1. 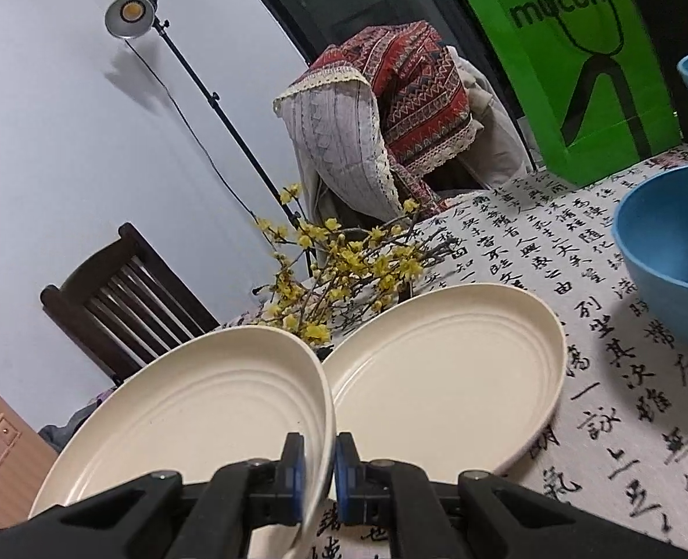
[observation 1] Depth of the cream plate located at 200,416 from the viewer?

20.4 centimeters.

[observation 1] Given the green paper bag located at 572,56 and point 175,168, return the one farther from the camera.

Point 175,168.

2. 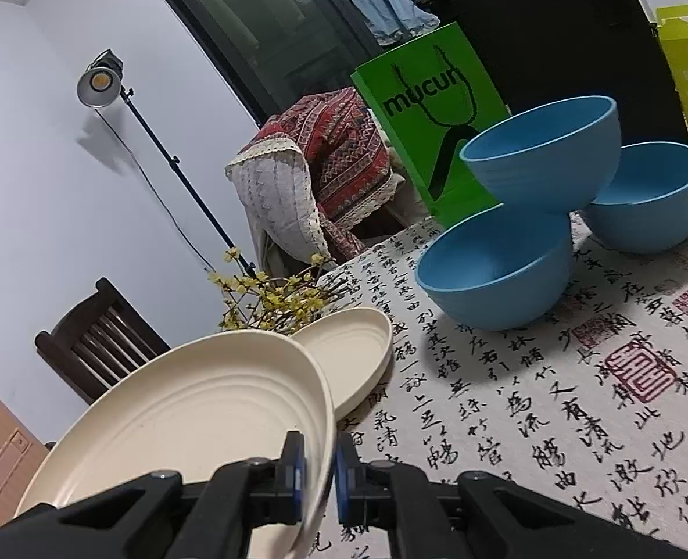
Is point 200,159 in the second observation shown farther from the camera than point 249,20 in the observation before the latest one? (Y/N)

Y.

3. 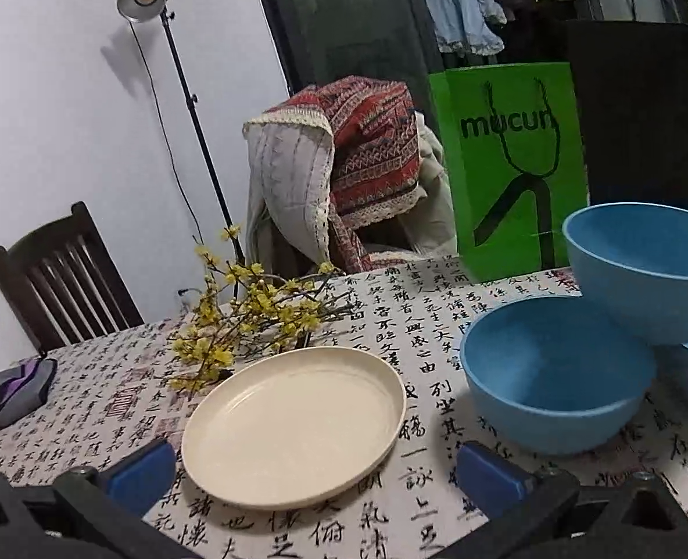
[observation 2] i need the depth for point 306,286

64.2 centimeters.

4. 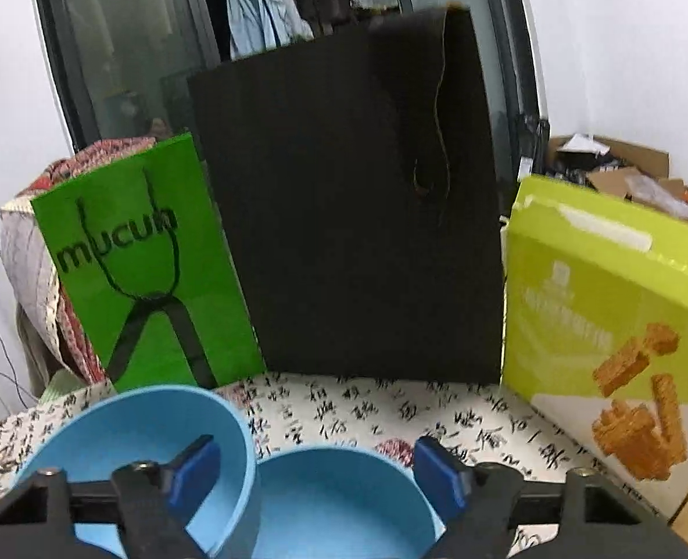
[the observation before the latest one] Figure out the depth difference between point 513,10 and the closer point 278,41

54.7 centimeters.

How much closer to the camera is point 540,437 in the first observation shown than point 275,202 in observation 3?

84.1 centimeters.

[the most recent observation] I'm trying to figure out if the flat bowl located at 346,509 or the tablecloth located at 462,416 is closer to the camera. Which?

The flat bowl.

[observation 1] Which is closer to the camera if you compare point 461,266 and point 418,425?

Point 418,425.

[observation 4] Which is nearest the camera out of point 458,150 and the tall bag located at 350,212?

Point 458,150.

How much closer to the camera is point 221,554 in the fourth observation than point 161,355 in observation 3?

45.1 centimeters.

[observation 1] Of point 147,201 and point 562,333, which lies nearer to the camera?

Point 562,333.

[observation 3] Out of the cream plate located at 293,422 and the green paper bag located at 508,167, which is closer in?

The cream plate.

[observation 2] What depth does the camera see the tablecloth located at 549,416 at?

26.3 centimeters.

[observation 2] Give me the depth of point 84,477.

19.2 centimeters.

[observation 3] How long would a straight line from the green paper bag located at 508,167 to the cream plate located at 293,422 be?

38.9 centimeters.

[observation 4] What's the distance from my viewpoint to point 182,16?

153.9 centimeters.

